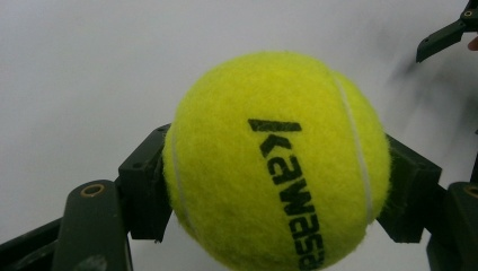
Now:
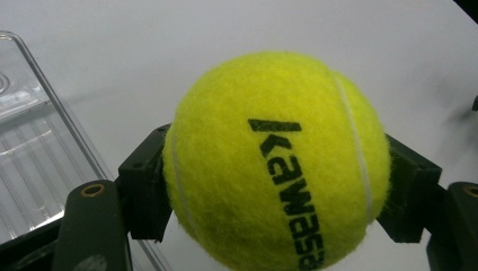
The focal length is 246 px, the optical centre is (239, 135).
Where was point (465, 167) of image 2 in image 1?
[414, 131]
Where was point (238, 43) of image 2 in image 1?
[90, 23]
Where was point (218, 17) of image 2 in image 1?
out of view
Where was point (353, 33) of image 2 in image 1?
out of view
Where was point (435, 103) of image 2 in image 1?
[376, 58]
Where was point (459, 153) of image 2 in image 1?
[407, 114]
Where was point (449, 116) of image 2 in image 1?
[393, 72]
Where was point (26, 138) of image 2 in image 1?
out of view
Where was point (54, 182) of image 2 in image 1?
out of view
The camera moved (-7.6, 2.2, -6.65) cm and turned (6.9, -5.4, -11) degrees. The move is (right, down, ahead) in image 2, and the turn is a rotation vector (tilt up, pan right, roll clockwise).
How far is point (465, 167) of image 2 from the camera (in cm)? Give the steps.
In image 1: (414, 131)
Lens distortion: small
With the camera's turn undone = (414, 131) rotated by (-6.9, 5.4, 11) degrees = (449, 200)
Parallax in y = 200 - 167 = 33 px
Pixels from centre = 200 - 135 = 65 px
Depth = (focal length * move down - pixels from centre * move ahead) / parallax = (246 * 2.2 - 65 * (-6.65)) / 33 = (541.2 - (-432.25)) / 33 = 973.45 / 33 = 29.5 cm
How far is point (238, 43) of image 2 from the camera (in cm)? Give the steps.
In image 1: (90, 23)
Lens distortion: small
With the camera's turn undone = (90, 23) rotated by (-6.9, 5.4, 11) degrees = (145, 40)
Parallax in x = 145 - 238 = -93 px
Pixels from centre = 145 - 239 = -94 px
Depth = (focal length * move right - pixels from centre * move ahead) / parallax = (246 * (-7.6) - (-94) * (-6.65)) / (-93) = (-1869.6 - 625.1) / (-93) = -2494.7 / (-93) = 26.8 cm
